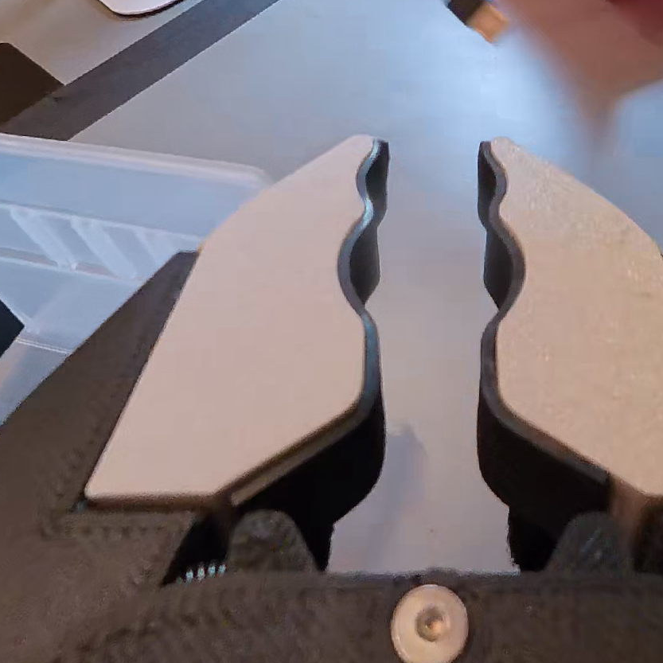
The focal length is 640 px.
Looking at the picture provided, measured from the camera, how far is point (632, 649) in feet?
0.171

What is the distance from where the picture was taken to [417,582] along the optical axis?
58 mm

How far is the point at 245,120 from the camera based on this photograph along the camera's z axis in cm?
32.6

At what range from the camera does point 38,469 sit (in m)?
0.075

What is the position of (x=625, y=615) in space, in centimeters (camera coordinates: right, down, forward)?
(2.4, 2.2, 5.4)

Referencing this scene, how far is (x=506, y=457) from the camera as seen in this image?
0.074 m

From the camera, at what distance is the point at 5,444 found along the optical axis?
0.078 m

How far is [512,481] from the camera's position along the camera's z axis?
0.250 feet

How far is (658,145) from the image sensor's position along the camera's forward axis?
247 mm

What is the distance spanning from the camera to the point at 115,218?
19.0cm
